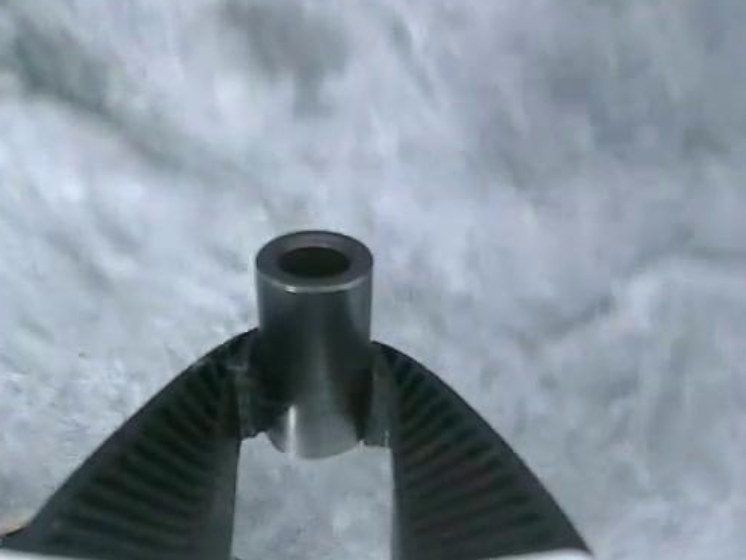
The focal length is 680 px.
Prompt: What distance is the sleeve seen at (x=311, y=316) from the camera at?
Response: About 105 millimetres.

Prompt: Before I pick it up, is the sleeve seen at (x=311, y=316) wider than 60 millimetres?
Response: No.

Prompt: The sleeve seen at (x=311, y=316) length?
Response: About 39 millimetres.

